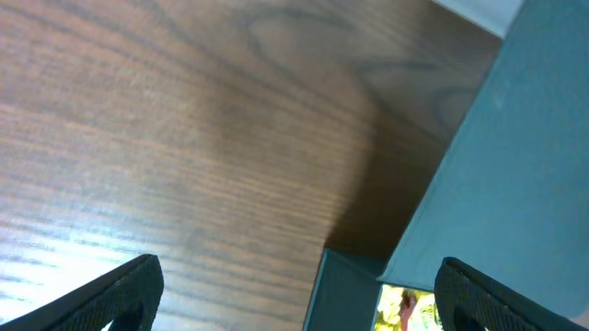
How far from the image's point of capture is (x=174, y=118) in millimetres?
225

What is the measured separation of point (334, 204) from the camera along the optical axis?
269 millimetres

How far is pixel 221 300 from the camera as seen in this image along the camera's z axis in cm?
23.5

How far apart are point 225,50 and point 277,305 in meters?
0.215

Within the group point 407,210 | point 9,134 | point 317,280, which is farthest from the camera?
point 407,210

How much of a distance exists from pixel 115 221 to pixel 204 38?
0.152 m

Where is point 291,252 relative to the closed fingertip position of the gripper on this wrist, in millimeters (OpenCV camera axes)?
(-4, 40, 160)

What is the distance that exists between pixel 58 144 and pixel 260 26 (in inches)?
6.81

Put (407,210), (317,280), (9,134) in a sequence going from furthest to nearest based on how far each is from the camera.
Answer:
(407,210)
(317,280)
(9,134)

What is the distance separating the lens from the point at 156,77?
0.724 ft

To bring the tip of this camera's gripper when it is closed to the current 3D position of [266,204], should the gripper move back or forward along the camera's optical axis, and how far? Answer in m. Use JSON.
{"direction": "forward", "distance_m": 0.153}

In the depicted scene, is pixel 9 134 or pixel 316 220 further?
pixel 316 220

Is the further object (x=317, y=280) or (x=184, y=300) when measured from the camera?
(x=317, y=280)

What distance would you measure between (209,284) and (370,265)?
4.97 inches

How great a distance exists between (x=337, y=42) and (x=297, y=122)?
0.277 ft

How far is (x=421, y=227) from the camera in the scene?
0.178 m

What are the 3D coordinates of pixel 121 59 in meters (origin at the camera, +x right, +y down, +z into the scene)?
(-0.126, -0.077, 0.213)

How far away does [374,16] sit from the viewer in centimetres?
28.6

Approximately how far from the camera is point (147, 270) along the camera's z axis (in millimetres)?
88

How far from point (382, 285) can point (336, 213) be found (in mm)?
89

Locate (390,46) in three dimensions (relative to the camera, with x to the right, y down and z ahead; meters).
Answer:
(0.092, -0.117, 0.291)

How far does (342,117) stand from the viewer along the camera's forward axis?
273 mm

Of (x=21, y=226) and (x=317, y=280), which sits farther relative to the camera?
(x=317, y=280)

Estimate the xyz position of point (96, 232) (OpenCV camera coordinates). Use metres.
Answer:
(-0.140, 0.046, 0.207)

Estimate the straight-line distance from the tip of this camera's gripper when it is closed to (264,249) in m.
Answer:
0.158

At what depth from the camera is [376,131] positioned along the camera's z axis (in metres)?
0.285

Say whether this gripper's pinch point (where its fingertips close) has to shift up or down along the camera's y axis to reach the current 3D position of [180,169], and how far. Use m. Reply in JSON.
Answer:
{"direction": "up", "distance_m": 0.031}
